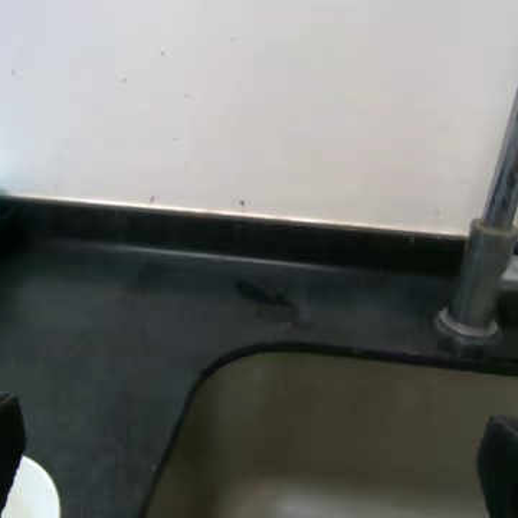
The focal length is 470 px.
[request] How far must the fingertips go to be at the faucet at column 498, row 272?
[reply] 342 millimetres
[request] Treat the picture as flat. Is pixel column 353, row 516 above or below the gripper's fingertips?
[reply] below
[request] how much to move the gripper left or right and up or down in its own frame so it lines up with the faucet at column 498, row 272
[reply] right: 193 millimetres; down: 108 millimetres
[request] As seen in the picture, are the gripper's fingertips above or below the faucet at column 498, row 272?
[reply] below
